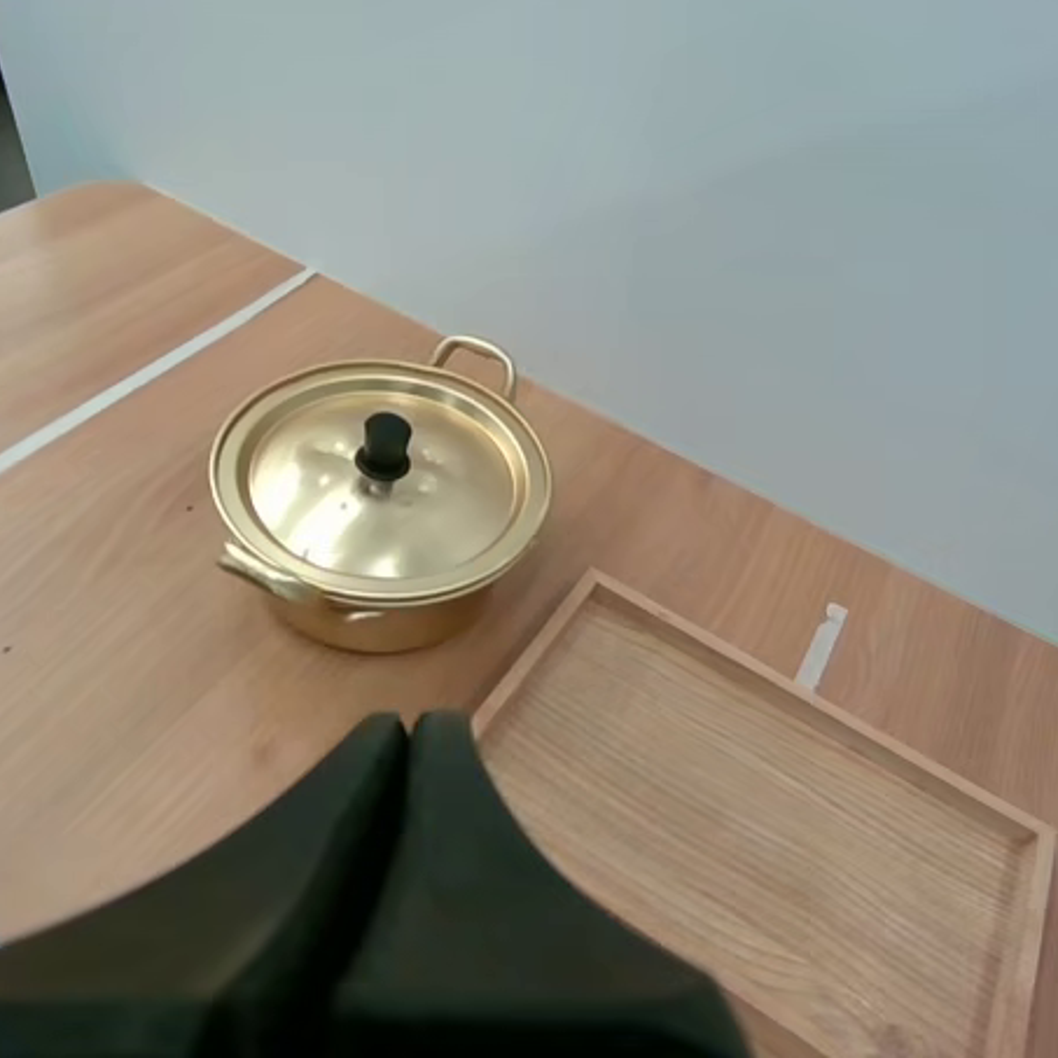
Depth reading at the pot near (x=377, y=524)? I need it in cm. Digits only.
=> 42.7
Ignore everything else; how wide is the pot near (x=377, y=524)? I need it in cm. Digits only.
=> 16.1
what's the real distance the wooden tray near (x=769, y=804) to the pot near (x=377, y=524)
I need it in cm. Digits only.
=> 22.9
